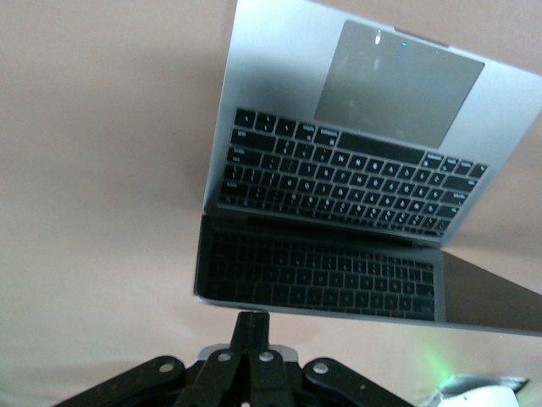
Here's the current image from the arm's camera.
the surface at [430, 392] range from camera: 64.6 centimeters
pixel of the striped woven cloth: not in this picture
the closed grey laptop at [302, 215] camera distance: not visible
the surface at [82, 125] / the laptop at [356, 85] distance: 24.3 centimeters
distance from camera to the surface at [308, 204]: 35.2 centimeters
